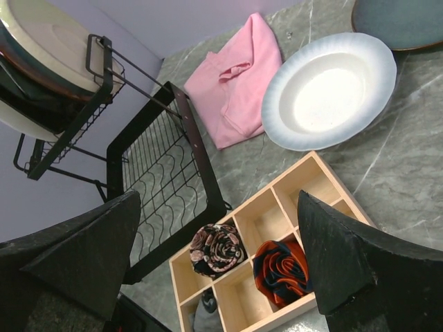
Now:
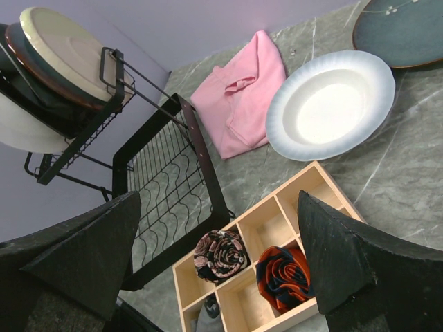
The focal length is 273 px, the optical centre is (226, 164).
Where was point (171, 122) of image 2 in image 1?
[164, 111]
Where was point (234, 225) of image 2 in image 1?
[231, 218]
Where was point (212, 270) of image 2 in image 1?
[208, 264]
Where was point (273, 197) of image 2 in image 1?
[269, 189]
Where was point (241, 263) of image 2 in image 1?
[237, 257]
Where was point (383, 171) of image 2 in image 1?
[384, 160]
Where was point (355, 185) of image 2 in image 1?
[354, 175]
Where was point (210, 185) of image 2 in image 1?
[205, 177]
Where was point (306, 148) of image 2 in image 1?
[304, 137]
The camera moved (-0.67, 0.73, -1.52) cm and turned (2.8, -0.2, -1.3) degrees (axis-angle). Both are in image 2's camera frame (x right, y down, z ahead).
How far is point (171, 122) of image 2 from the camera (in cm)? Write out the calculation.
Match in image 1: (164, 111)
Lens distortion: small
Without the rotation = (164, 111) rotated by (-2.8, 0.2, 1.3) degrees = (167, 123)
Parallax in x = 167 - 171 = -4 px, too small to triangulate
Depth ≈ 77.6 cm
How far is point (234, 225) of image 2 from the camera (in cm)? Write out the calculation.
Match in image 1: (231, 218)
Lens distortion: small
Without the rotation = (231, 218) rotated by (-2.8, 0.2, 1.3) degrees = (231, 232)
Parallax in y = 232 - 225 = 7 px, too small to triangulate
Depth ≈ 43.4 cm
